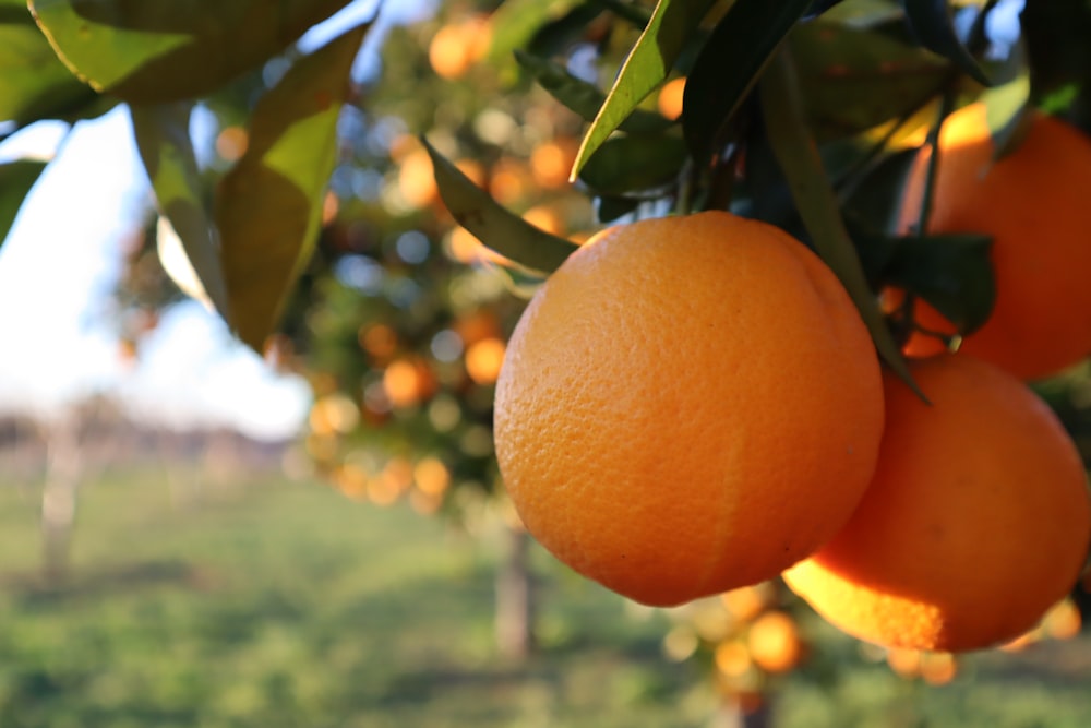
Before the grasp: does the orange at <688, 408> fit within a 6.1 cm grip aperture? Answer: No.
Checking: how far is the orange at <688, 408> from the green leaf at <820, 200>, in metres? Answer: 0.062 m.
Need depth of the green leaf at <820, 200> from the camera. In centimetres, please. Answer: 30.3 cm.
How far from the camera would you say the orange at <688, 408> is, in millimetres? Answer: 272 mm.
